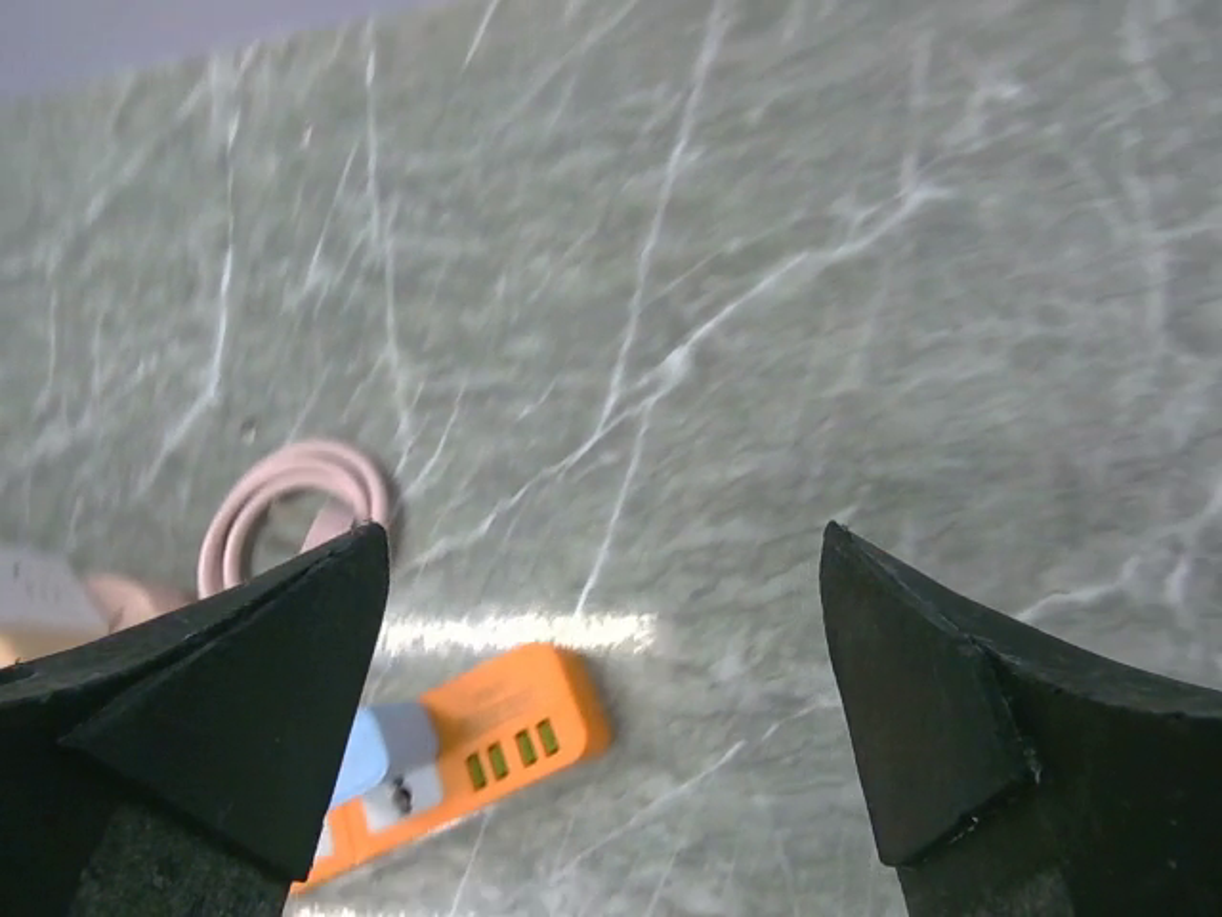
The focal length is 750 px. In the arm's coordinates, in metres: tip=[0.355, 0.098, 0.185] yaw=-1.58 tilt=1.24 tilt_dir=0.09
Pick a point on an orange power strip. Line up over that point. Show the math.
Orange power strip: pixel (516, 721)
Spot straight below the gripper: (729, 643)
Gap right in the picture ≈ -0.079 m
Gap up in the picture ≈ -0.032 m
Picture right, in the arm's axes = (cos(yaw), sin(yaw)) = (cos(-1.58), sin(-1.58)) = (-0.009, -1.000)
Picture up, in the arm's axes = (-sin(yaw), cos(yaw)) = (1.000, -0.009)
Move = gap right × picture right + gap up × picture up = -0.079 × (-0.009, -1.000) + (-0.032) × (1.000, -0.009) = (-0.031, 0.079) m
Target = tip + move = (0.355, 0.098) + (-0.031, 0.079) = (0.324, 0.177) m
Distance to move = √((-0.031)² + 0.079²) = 0.085 m
Already lined up (within 0.02 m)? 0.085 ≥ 0.02, so no
